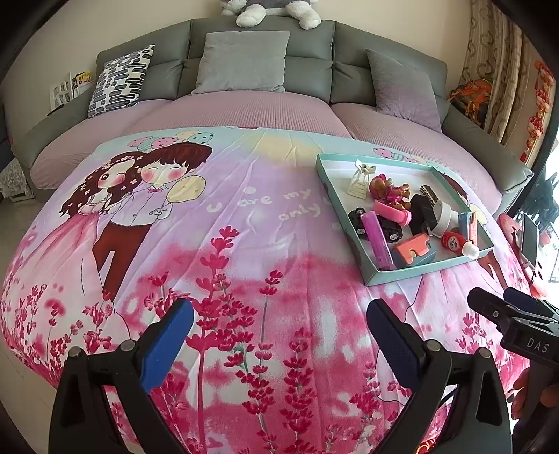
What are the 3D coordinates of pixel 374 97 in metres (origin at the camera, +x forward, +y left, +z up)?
(0.803, -0.471, 0.697)

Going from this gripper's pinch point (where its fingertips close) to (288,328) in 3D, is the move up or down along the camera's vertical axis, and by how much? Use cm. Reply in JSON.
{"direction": "down", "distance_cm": 4.4}

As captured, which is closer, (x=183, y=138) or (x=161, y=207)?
(x=161, y=207)

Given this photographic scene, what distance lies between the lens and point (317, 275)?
221 millimetres

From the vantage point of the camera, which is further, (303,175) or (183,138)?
(183,138)

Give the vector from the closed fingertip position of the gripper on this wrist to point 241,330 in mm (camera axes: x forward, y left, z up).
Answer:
(44, 32, -44)

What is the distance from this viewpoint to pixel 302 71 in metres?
0.788

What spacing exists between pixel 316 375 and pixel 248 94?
0.880 meters

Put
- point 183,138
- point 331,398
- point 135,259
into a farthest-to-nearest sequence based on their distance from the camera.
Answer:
point 183,138 > point 135,259 > point 331,398

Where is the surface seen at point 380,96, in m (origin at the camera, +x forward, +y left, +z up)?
(0.725, -0.457, 0.647)

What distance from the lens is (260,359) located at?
0.523ft

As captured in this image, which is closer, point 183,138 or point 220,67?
point 183,138

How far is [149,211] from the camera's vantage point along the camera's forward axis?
26.4 cm

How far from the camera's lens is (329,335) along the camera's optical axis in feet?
0.576

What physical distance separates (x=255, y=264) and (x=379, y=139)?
1.872 ft

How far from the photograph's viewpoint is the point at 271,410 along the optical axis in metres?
0.129

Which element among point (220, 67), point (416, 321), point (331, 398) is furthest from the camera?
point (220, 67)

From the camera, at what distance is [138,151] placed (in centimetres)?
36.5

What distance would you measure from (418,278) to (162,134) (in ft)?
1.937

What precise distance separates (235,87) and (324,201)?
0.761 m

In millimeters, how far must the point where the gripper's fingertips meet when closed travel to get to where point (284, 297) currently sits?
74

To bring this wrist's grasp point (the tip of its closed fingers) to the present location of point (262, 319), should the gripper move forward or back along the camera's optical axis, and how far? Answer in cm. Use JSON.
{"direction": "forward", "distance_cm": 5.3}

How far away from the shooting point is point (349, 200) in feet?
0.996

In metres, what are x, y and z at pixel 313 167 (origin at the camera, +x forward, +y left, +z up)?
(0.358, -0.062, 0.129)

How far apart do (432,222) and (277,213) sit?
0.716 ft

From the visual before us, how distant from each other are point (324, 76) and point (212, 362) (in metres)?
1.167

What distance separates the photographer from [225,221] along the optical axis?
0.262 meters
